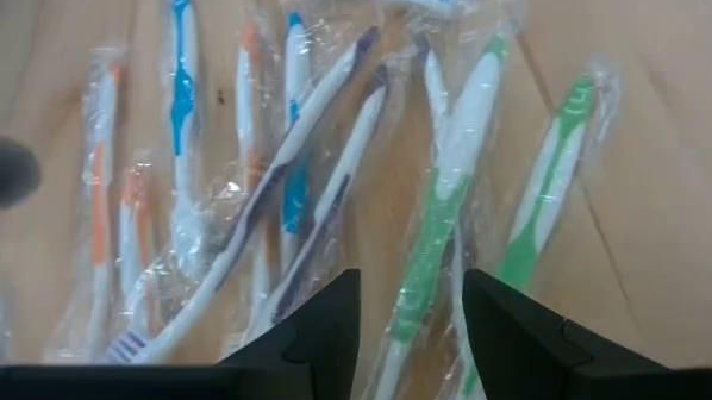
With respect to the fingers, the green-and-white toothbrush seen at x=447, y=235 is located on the right.
